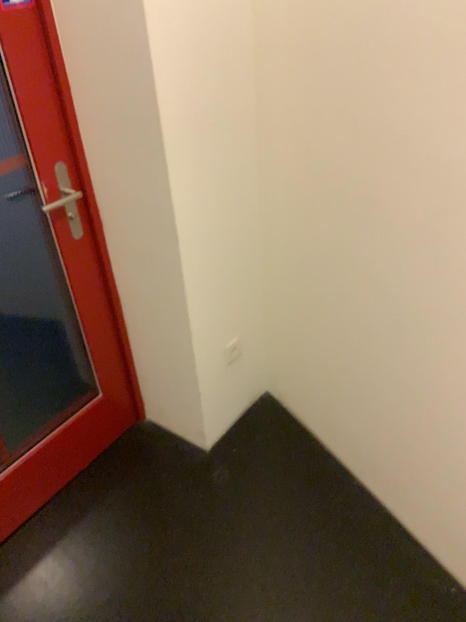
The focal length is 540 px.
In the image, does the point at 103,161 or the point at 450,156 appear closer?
the point at 450,156

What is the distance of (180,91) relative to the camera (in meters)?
1.31

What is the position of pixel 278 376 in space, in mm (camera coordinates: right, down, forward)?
(179, 259, 2118)

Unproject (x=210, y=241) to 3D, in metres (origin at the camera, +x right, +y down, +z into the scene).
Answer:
(-0.07, -0.21, 1.61)

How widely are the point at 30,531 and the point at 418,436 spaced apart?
4.16 ft

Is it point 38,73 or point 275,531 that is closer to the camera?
point 38,73

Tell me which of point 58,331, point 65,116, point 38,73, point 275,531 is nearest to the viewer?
point 38,73

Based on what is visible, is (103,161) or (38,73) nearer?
(38,73)

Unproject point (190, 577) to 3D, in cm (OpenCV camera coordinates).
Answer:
(-13, 79, 160)

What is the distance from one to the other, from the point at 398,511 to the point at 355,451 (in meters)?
0.22

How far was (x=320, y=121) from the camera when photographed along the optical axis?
1.35m

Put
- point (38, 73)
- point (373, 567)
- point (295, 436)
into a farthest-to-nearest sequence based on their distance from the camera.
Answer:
point (295, 436) → point (373, 567) → point (38, 73)

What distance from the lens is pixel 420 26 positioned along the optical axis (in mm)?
1005

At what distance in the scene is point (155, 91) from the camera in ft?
4.08

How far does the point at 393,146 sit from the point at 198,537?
1.29 metres

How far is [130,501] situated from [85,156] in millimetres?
1133

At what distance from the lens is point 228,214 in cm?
164

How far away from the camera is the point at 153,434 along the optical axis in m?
2.07

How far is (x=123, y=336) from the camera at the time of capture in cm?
191

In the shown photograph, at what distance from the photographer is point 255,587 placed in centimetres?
156

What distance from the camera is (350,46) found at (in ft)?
3.84

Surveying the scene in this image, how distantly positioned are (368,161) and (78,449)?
54.3 inches

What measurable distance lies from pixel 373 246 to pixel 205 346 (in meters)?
0.67
